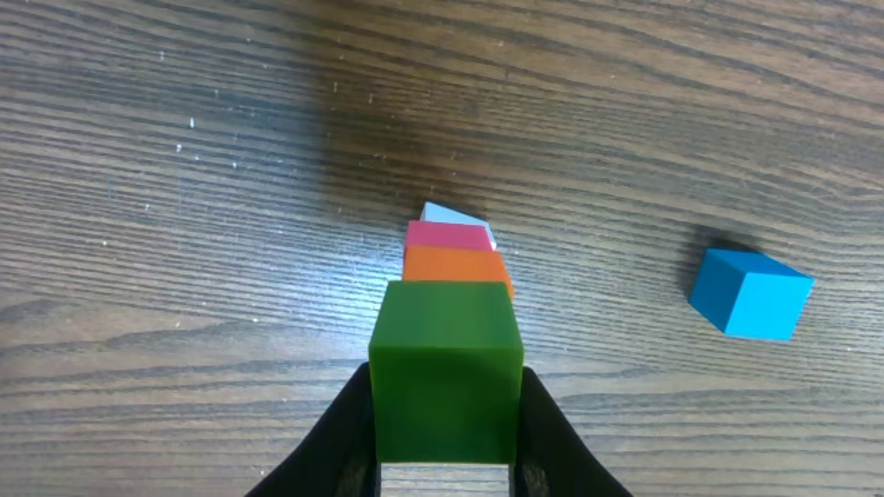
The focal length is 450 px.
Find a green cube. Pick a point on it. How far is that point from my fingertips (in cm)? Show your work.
Where the fingertips would meet: pixel (441, 392), depth ≈ 9.9 cm
Green cube: pixel (446, 354), depth ≈ 7.4 cm
Ahead = object depth - fingertip depth = 7.4 - 9.9 = -2.5 cm
Right of the fingertips ≈ 0.1 cm
Down from the fingertips ≈ -1.4 cm
Total distance = sqrt(ahead^2 + right^2 + down^2) = sqrt((-2.5)^2 + 0.1^2 + (-1.4)^2) = 2.9 cm
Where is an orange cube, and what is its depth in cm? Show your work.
Position in the image: (434, 262)
Edges: (405, 258), (507, 275)
Span in the image = sqrt((507 - 405)^2 + (275 - 258)^2) = 103 px
Real span ≈ 2.6 cm
Distance from the camera = focal length * real span / span in the image = 450 * 2.6 / 103 = 11.4 cm
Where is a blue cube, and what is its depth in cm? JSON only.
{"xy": [750, 294], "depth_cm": 16.3}
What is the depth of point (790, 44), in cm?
15.9
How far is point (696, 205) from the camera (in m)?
0.178
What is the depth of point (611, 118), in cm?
16.6
